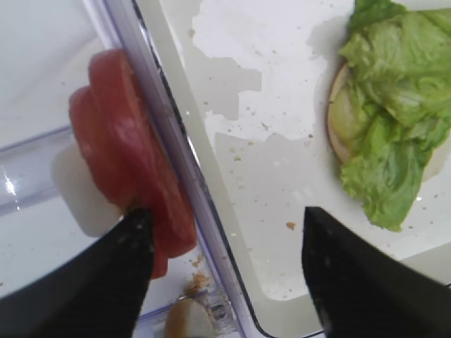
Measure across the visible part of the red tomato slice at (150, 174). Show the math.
Physical span ≈ 8.5 cm
Edge pixels: (99, 54), (184, 252)
Span in the image = sqrt((184 - 99)^2 + (252 - 54)^2) = 215 px
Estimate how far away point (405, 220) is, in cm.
23.5
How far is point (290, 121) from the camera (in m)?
0.195
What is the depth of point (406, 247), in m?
0.245
